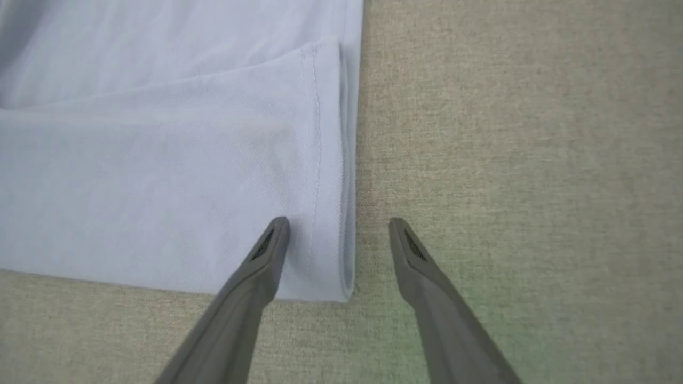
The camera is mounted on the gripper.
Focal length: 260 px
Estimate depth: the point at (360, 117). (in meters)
0.13 meters.

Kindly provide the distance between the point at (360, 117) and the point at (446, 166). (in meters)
0.05 meters.

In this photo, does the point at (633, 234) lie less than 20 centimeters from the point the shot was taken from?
Yes.

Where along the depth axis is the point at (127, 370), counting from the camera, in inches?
5 inches.

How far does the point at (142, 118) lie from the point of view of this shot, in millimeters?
143 millimeters.

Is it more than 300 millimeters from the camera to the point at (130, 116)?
No.

